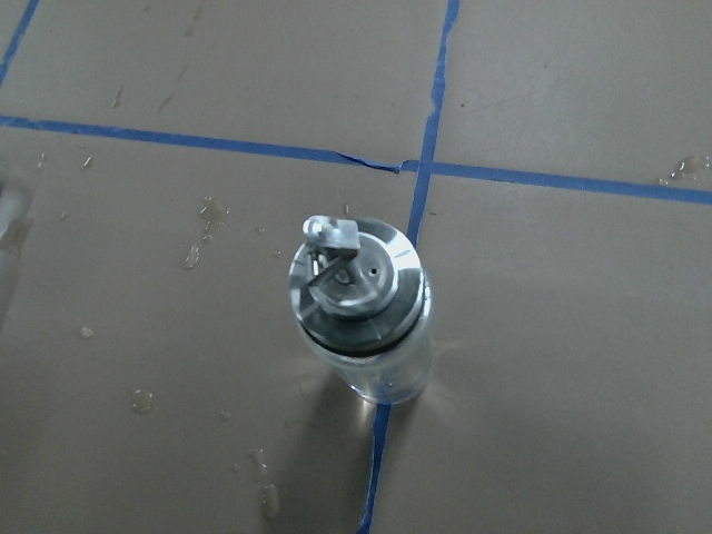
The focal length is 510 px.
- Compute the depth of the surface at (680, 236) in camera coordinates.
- I'd estimate 352 millimeters.
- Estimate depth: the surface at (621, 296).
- The surface at (621, 296) sits about 343 millimeters away.
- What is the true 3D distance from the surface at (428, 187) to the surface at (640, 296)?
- That's roughly 162 millimeters.
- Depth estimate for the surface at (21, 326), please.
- I'd estimate 382 millimeters.
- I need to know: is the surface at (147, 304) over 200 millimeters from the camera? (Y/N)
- Y.
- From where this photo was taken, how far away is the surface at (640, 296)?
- Maybe 342 millimeters.
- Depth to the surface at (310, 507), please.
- The depth is 320 millimeters.
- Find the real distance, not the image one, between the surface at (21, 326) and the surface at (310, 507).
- ~253 millimeters
